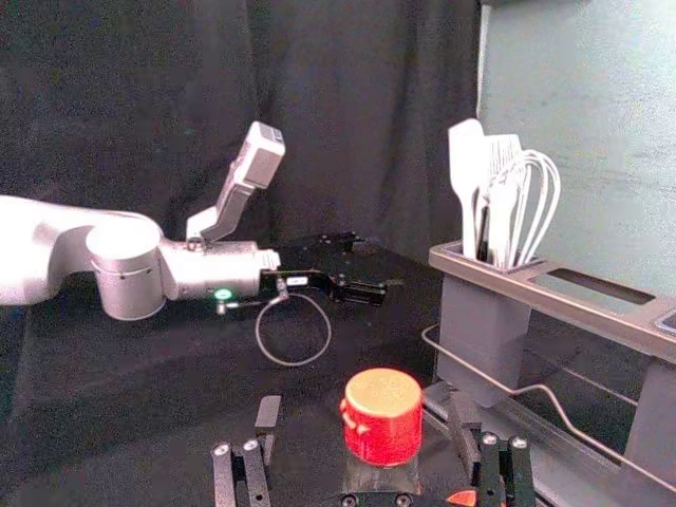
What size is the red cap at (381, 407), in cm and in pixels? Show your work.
Physical span ≈ 3.5 cm
Edges: (381, 369), (381, 465)
Span in pixels = 465 − 369 = 96 px
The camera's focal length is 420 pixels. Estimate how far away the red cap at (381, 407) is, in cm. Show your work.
Distance from the camera = focal length × physical span ÷ span in pixels = 420 × 3.5 ÷ 96 = 15.3 cm
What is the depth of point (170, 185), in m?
0.756
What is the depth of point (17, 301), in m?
0.348
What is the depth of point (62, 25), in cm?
62.8
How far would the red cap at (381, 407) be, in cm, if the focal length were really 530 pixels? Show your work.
Distance from the camera = focal length × physical span ÷ span in pixels = 530 × 3.5 ÷ 96 = 19.3 cm
